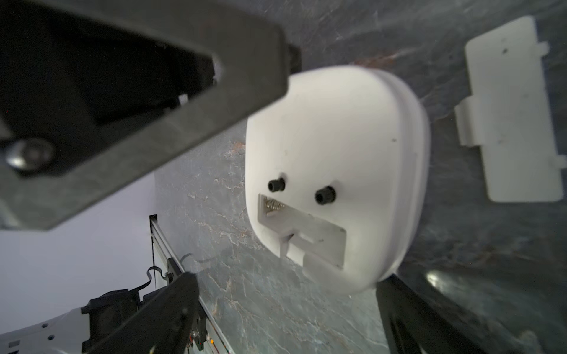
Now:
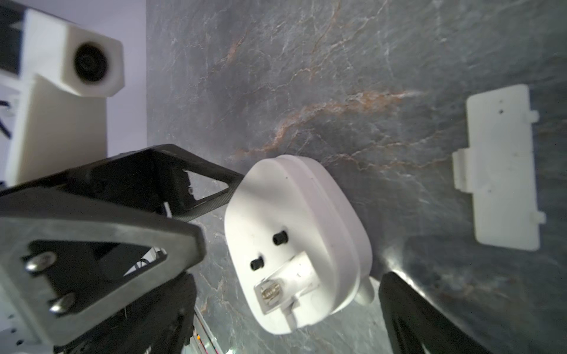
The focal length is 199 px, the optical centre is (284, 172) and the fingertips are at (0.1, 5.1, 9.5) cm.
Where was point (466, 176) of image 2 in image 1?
[471, 128]
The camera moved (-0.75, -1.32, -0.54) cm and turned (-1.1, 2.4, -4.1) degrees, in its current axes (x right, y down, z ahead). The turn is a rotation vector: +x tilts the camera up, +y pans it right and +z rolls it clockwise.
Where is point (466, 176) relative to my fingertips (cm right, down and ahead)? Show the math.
Same point in image 1: (471, 128)
Lens distortion: small, but non-square pixels can throw off triangulation
Depth ≈ 8.5 cm
Right of the camera = (x − centre x) × depth ÷ focal length = (466 − 284) × 8.5 ÷ 199 = 7.8 cm
Down from the camera = (y − centre y) × depth ÷ focal length = (176 − 172) × 8.5 ÷ 199 = 0.2 cm
From the fingertips = (right, down, depth) − fingertips = (7.8, 0.2, 8.5) − (0.1, 5.1, 9.5) = (7.7, -4.9, -1.0) cm
Would closing now pinch that exact spot? no
